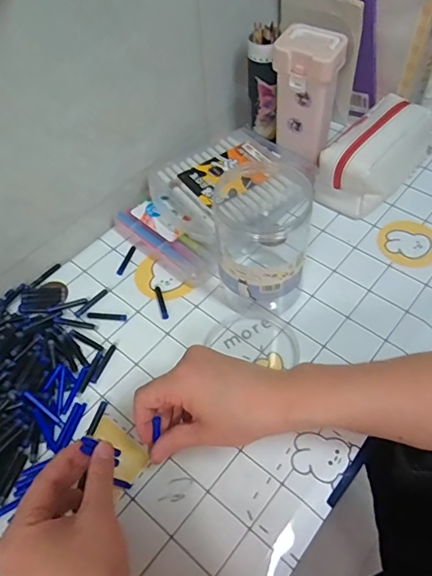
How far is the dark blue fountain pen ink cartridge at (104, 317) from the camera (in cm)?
55.5
